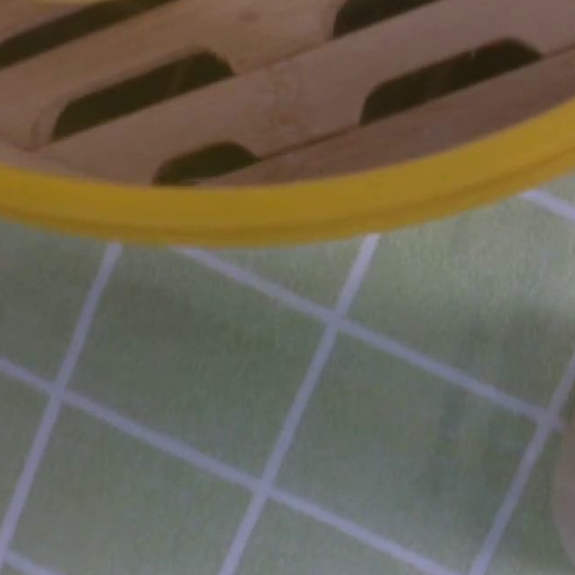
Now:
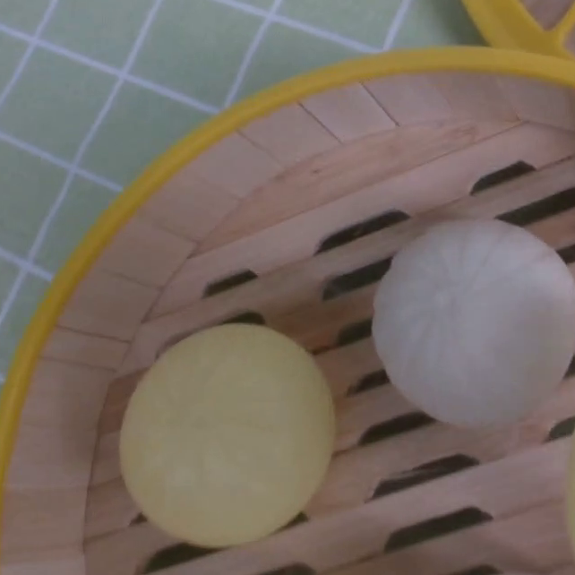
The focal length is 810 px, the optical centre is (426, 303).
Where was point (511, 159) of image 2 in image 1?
out of view
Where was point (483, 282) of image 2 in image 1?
out of view
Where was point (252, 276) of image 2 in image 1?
out of view
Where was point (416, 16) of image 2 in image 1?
out of view
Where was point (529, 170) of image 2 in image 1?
out of view
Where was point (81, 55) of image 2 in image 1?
out of view
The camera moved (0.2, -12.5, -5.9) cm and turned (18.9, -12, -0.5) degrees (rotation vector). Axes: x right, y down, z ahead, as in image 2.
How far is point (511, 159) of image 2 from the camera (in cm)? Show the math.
Same point in image 1: out of view, so can't triangulate
Depth by eye: about 23.5 cm
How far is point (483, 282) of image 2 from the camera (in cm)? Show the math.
Same point in image 1: out of view, so can't triangulate
Depth by eye: about 19.2 cm
